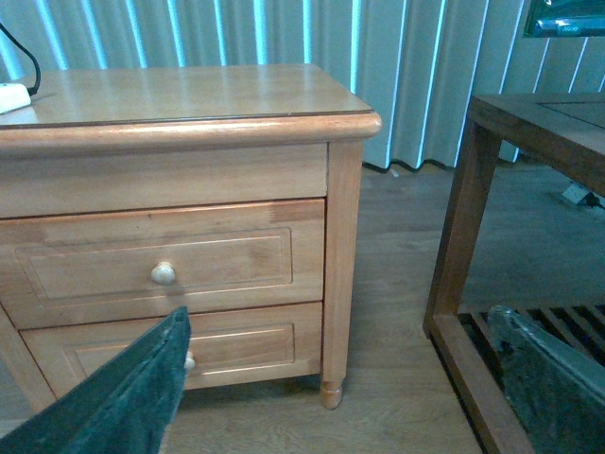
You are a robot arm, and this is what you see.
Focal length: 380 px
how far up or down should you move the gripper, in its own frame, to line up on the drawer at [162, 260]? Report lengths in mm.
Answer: Down 170 mm
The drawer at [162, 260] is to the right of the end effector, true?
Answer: No
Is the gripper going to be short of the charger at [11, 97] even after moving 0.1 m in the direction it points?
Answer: Yes
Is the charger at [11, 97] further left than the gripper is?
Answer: Yes
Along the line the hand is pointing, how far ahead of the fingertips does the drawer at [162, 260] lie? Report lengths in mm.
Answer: 273 mm
